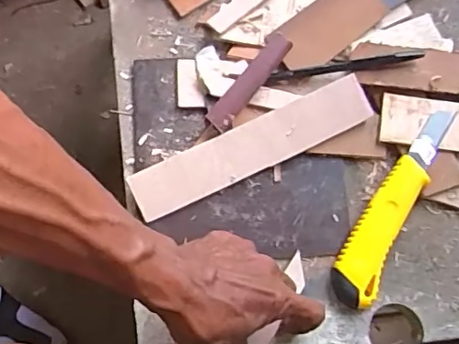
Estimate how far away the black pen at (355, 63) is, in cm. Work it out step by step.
Edges: (267, 80), (425, 54)
Physical size across the view: about 14.2 cm
Apparent size = sqrt((425 - 267)^2 + (80 - 54)^2) = 160 px
Focal length: about 550 px
Depth = focal length * physical size / apparent size = 550 * 14.2 / 160 = 48.8 cm
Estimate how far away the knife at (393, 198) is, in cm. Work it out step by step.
Edges: (437, 110), (347, 306)
Physical size across the view: about 18.1 cm
Apparent size = sqrt((437 - 347)^2 + (306 - 110)^2) = 216 px
Depth = focal length * physical size / apparent size = 550 * 18.1 / 216 = 46.1 cm
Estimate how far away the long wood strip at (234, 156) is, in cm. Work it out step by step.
Edges: (136, 201), (365, 95)
Physical size across the view: about 21.7 cm
Apparent size = sqrt((365 - 136)^2 + (201 - 95)^2) = 252 px
Depth = focal length * physical size / apparent size = 550 * 21.7 / 252 = 47.4 cm
